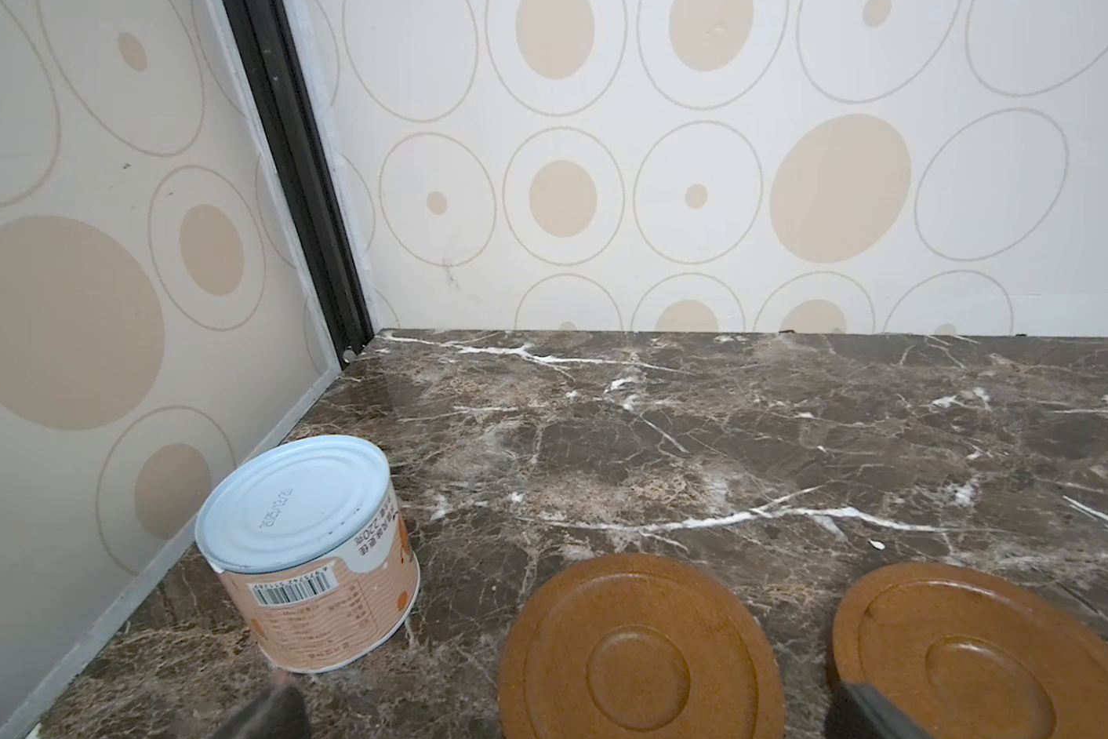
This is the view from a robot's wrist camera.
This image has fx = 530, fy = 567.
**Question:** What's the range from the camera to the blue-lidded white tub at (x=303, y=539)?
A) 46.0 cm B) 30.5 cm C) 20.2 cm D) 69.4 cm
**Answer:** C

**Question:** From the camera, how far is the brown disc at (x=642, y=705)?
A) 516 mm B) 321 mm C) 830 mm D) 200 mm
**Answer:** D

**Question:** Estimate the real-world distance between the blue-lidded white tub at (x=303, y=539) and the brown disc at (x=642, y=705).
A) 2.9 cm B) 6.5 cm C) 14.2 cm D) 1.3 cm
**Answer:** C

